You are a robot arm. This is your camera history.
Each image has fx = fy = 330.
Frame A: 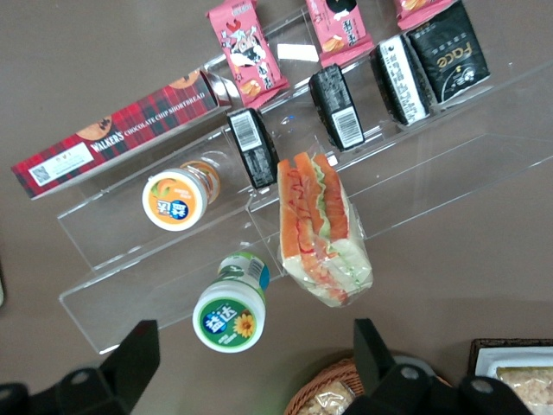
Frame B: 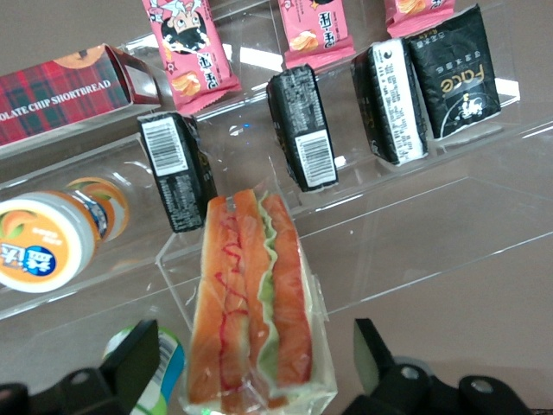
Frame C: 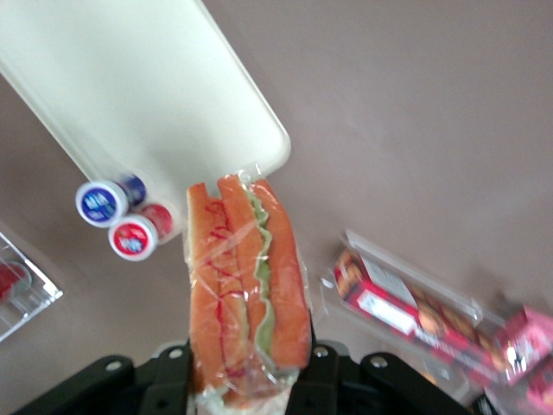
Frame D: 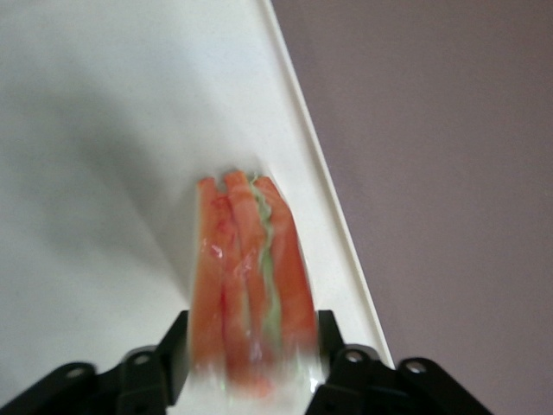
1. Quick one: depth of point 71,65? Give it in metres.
Around 0.178 meters.
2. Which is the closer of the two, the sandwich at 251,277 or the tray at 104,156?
The sandwich.
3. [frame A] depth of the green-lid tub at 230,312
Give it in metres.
Around 0.251 meters.
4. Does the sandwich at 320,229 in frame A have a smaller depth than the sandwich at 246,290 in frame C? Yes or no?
No.
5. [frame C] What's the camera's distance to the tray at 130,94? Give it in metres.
Around 0.443 meters.
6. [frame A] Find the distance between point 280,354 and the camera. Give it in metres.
Around 0.528 meters.
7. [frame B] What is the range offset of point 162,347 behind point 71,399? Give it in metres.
Around 0.118 meters.
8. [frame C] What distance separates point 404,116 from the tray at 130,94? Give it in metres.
Around 0.370 meters.
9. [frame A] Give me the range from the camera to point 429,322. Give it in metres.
Around 0.498 meters.
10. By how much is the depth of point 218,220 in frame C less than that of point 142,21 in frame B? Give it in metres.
0.145 meters.
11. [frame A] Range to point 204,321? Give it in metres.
Around 0.254 meters.
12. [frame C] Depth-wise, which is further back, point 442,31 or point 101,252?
Point 101,252.
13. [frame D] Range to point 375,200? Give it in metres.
Around 0.224 meters.
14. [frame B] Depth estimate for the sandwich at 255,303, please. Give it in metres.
Around 0.138 meters.
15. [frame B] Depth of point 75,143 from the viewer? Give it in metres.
Around 0.323 meters.
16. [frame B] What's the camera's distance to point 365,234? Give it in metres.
Around 0.373 meters.
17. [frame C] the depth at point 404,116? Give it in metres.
Around 0.447 meters.
